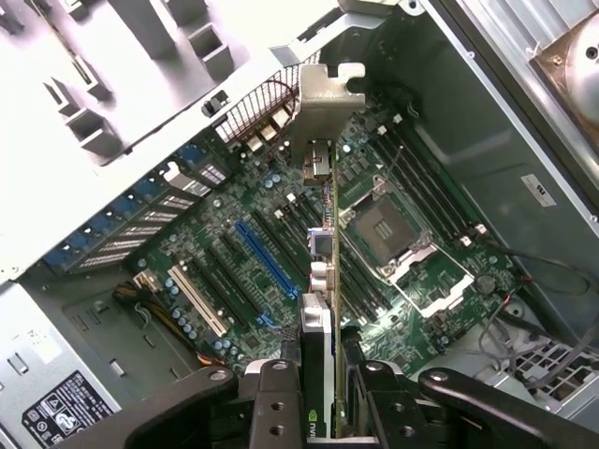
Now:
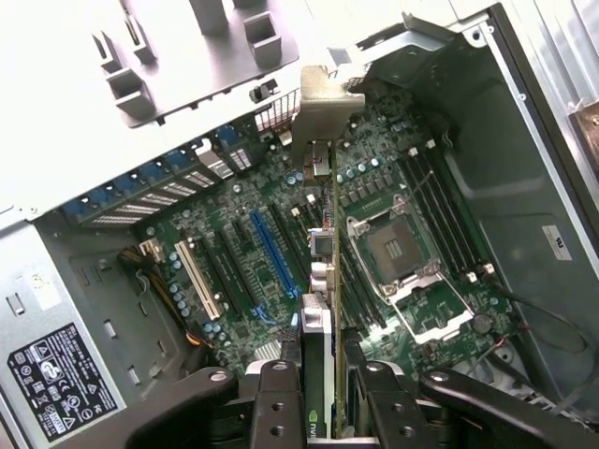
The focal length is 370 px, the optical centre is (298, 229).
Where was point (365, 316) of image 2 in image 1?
[369, 301]
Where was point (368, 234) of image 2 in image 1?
[355, 220]
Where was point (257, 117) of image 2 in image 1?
[219, 130]
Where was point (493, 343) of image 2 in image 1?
[501, 301]
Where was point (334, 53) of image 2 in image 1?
[277, 52]
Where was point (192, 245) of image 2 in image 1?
[185, 268]
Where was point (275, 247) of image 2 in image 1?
[267, 252]
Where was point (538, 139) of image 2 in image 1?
[495, 93]
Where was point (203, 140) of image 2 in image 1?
[169, 164]
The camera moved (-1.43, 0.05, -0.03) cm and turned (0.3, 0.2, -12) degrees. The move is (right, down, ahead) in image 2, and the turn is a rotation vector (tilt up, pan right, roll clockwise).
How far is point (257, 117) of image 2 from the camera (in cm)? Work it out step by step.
In image 1: (219, 130)
Lens distortion: small
Without the rotation = (219, 130) rotated by (-0.3, -0.2, 12) degrees = (240, 118)
Disparity in x = 240 − 257 = -17 px
Pixels from centre = 240 − 298 = -58 px
Depth = (focal length × move right − pixels from centre × move ahead) ÷ disparity = (370 × (-1.43) − (-58) × (-0.03)) ÷ (-17) = (-529.1 − 1.74) ÷ (-17) = -530.84 ÷ (-17) = 31.2 cm
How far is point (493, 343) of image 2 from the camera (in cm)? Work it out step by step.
In image 1: (501, 301)
Lens distortion: small
Without the rotation = (501, 301) rotated by (-0.3, -0.2, 12) degrees = (480, 343)
Disparity in x = 480 − 493 = -13 px
Pixels from centre = 480 − 298 = 182 px
Depth = (focal length × move right − pixels from centre × move ahead) ÷ disparity = (370 × (-1.43) − 182 × (-0.03)) ÷ (-13) = (-529.1 − (-5.46)) ÷ (-13) = -523.64 ÷ (-13) = 40.3 cm
